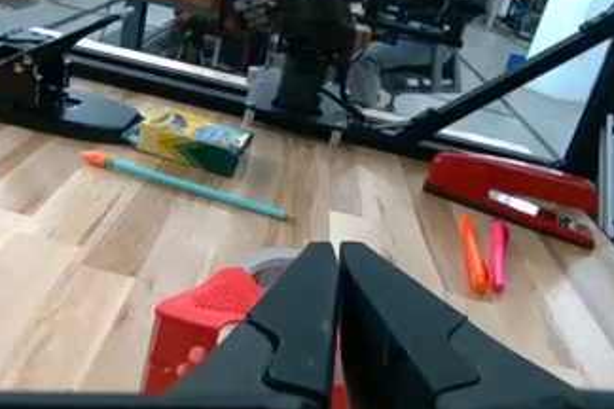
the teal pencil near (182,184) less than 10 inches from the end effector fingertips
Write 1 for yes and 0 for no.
0

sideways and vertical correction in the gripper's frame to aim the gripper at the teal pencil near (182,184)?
left by 4.1 inches, then down by 5.6 inches

